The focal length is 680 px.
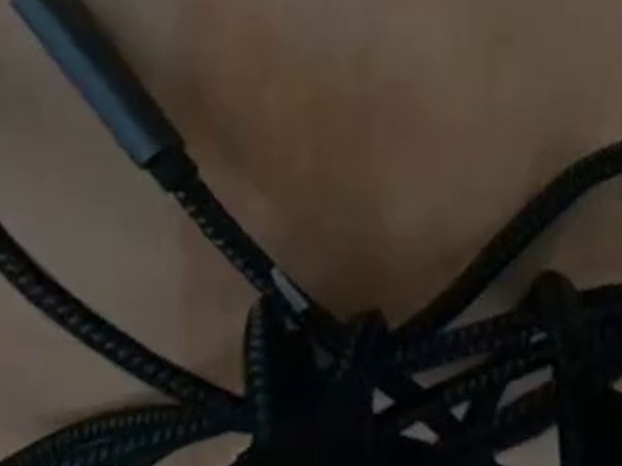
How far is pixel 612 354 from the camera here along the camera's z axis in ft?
0.334

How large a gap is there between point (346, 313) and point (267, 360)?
0.090ft

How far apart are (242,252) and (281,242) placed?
0.066ft

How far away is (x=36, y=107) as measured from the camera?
134mm

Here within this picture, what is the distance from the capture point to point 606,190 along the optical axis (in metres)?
0.123

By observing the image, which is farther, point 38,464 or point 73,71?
point 38,464

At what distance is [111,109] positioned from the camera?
0.371ft

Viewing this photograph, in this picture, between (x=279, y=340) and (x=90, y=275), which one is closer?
(x=279, y=340)

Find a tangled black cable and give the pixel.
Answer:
[435, 331]

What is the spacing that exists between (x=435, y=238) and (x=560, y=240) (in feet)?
0.082

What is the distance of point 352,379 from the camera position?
0.333ft

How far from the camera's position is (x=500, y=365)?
12.0cm

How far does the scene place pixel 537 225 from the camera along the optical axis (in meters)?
0.121

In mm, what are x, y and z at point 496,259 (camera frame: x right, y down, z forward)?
(36, 5, 126)

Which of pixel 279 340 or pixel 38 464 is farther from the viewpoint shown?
pixel 38 464

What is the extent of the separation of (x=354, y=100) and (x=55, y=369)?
0.093m

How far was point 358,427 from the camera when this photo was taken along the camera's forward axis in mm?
85

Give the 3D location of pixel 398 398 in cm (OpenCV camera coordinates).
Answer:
(1.6, 3.1, 12.4)
